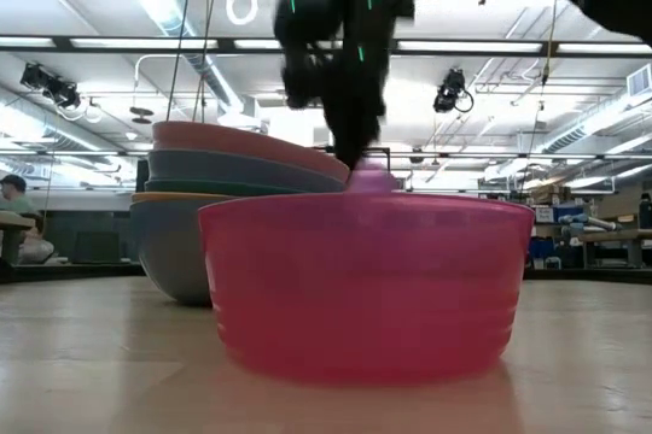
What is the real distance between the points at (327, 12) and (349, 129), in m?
0.127
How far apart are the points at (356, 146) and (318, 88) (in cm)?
8.0
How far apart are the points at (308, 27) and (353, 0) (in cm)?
5.5
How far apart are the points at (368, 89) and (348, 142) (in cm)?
8.6
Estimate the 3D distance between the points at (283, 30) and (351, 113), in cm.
13.4
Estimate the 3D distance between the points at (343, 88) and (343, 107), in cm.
5.4
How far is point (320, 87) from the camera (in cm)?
36.0
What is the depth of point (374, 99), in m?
0.359
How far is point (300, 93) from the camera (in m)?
0.428
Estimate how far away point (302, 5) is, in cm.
42.4
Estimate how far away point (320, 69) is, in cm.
34.5
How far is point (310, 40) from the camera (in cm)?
44.2
